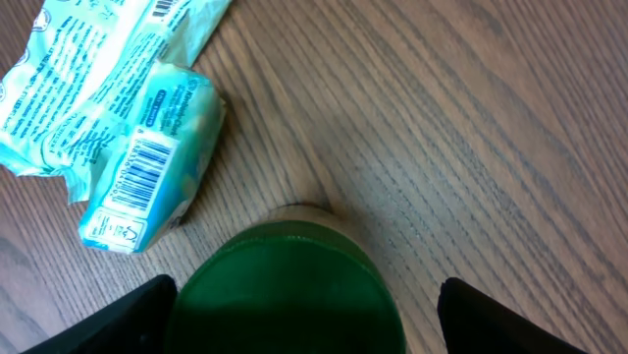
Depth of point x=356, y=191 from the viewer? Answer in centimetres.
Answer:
About 16.7 cm from the camera.
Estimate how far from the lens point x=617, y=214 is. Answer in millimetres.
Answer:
I'd estimate 164 mm.
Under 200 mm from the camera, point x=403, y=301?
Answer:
yes
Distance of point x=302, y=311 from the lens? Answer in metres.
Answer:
Close to 0.076 m.
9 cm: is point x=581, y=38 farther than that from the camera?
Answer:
yes
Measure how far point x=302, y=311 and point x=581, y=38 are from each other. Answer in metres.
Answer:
I get 0.199 m.
